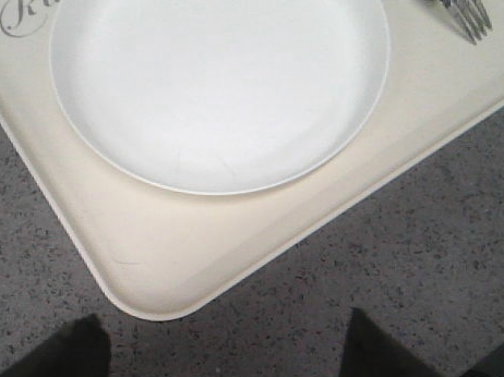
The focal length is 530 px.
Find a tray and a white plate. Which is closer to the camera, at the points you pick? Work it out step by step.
Tray: pixel (164, 251), depth ≈ 27.8 cm
White plate: pixel (205, 97), depth ≈ 30.6 cm
Comparison: 27.8 < 30.6
Answer: tray
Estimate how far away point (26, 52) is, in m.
0.32
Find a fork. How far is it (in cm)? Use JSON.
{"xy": [475, 27], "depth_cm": 31.3}
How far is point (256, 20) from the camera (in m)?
0.32
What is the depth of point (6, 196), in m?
0.29
